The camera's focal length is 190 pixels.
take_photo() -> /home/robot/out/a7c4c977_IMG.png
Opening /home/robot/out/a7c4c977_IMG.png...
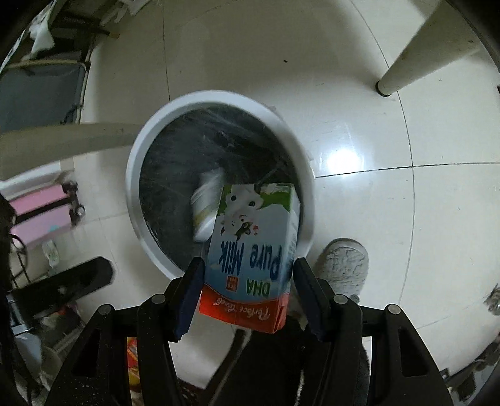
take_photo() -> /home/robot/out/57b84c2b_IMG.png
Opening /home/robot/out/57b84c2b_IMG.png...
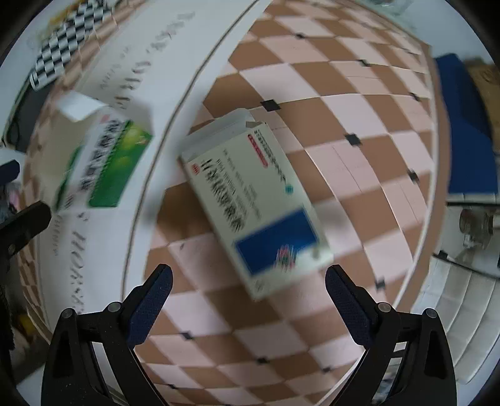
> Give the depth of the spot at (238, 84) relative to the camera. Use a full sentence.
By my estimate, the spot at (238, 84) is 148 millimetres from the camera.
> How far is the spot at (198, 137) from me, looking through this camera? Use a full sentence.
In camera coordinates, the spot at (198, 137) has a depth of 156 millimetres.
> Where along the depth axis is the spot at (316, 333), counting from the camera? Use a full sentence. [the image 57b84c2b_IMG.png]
The distance from the camera to the spot at (316, 333) is 161 millimetres.
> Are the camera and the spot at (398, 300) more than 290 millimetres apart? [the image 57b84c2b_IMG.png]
Nope
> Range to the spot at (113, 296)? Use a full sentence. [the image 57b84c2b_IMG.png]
The camera sees the spot at (113, 296) at a depth of 157 millimetres.
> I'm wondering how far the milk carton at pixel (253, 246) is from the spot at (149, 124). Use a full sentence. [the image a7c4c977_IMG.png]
From the spot at (149, 124) to the milk carton at pixel (253, 246) it is 194 millimetres.
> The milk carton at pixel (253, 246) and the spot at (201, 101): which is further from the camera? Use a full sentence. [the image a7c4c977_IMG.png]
Seen from the camera, of the milk carton at pixel (253, 246) and the spot at (201, 101) the further one is the spot at (201, 101).
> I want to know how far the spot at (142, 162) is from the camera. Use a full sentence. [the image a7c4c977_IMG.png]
The spot at (142, 162) lies at roughly 229 millimetres from the camera.
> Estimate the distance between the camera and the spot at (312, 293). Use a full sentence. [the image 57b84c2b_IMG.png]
The spot at (312, 293) appears at a camera distance of 157 millimetres.
